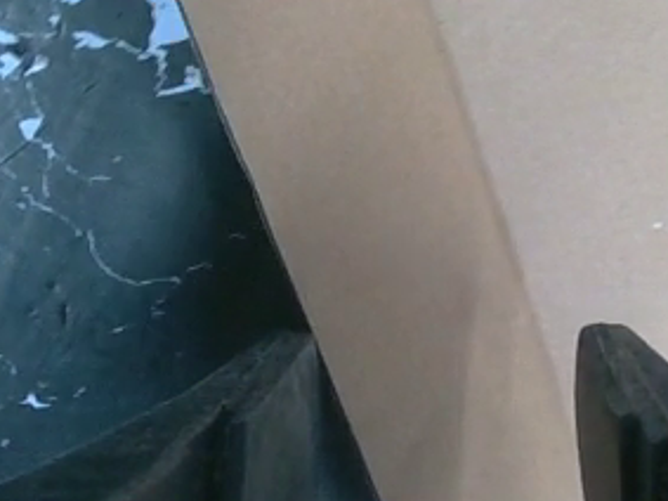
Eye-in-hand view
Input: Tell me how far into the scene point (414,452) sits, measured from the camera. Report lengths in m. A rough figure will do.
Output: 0.19 m
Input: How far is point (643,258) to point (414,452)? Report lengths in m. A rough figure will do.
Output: 0.06 m
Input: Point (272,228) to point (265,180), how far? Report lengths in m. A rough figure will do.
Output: 0.01 m
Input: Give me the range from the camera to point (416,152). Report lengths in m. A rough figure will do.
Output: 0.18 m
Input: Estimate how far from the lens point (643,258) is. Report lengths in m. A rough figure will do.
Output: 0.20 m
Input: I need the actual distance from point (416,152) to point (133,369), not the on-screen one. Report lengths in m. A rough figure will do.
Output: 0.07 m
